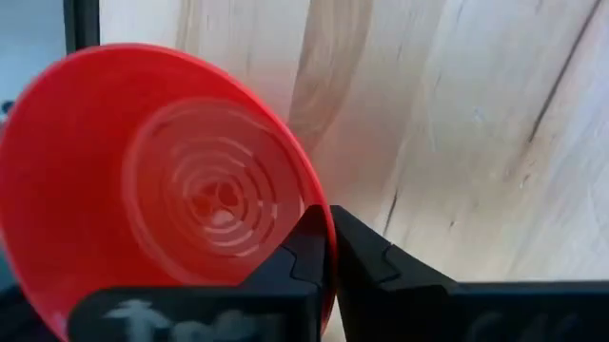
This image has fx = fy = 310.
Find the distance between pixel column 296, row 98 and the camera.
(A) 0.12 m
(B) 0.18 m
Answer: (A) 0.12 m
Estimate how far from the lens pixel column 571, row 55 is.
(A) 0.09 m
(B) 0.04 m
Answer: (A) 0.09 m
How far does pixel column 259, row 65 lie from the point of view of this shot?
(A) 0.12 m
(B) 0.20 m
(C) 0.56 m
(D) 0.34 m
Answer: (A) 0.12 m
